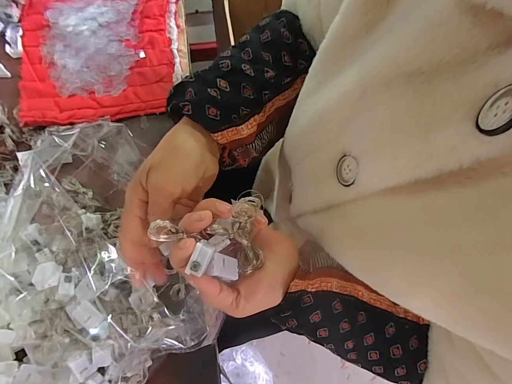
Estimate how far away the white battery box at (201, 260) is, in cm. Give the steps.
Opposite edges: (207, 241), (192, 275)
Actual size ≈ 3.0 cm
Apparent size = sqrt((207 - 192)^2 + (275 - 241)^2) = 37 px
Focal length ≈ 290 px
Distance = focal length * actual size / apparent size = 290 * 3.0 / 37 = 23.5 cm
